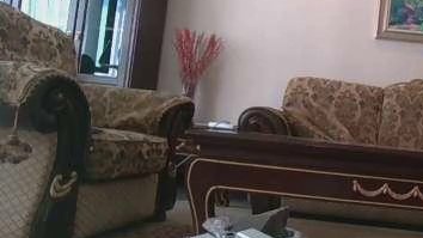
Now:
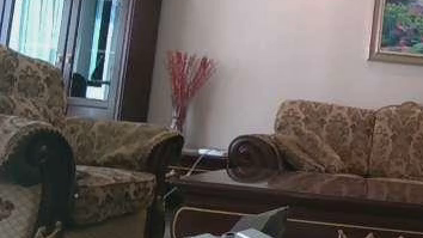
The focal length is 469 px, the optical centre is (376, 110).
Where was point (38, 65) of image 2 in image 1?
[51, 31]
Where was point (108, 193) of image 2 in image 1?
[122, 148]
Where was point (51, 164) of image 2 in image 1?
[67, 113]
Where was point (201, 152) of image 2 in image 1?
[210, 125]
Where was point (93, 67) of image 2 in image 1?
[101, 49]
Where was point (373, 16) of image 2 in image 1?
out of view
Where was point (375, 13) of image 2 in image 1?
out of view
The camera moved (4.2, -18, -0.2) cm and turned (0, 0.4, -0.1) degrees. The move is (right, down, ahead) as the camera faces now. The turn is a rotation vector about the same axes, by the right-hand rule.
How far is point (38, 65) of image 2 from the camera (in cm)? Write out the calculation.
In image 1: (51, 31)
Lens distortion: too large to triangulate
Estimated depth: about 233.5 cm
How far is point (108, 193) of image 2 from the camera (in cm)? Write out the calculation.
In image 1: (122, 148)
Lens distortion: small
Without the rotation = (122, 148) rotated by (0, -0.4, 0.1) degrees = (118, 148)
Parallax in y = 148 - 193 = -45 px
Pixels from centre = 148 - 110 = 38 px
Depth = (focal length * move down - pixels from centre * move ahead) / parallax = (469 * (-18) - 38 * (-0.2)) / (-45) = (-8442 - (-7.6)) / (-45) = -8434.4 / (-45) = 187.4 cm
